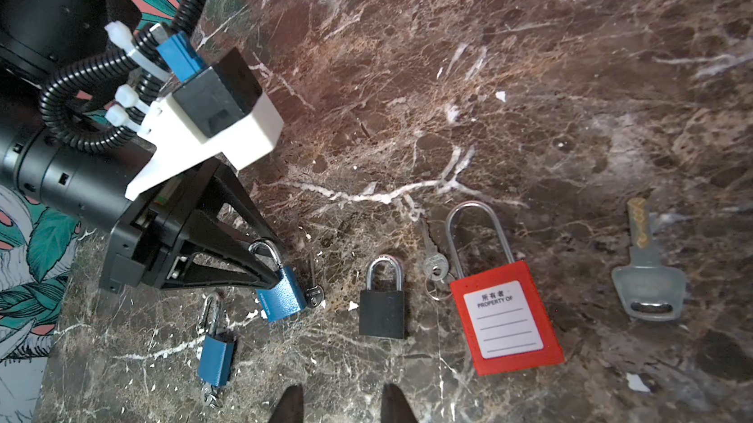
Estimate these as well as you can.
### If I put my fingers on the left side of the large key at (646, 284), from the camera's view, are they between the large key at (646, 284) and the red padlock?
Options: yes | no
yes

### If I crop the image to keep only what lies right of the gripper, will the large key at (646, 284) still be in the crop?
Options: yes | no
yes

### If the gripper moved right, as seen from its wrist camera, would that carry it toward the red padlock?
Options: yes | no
yes

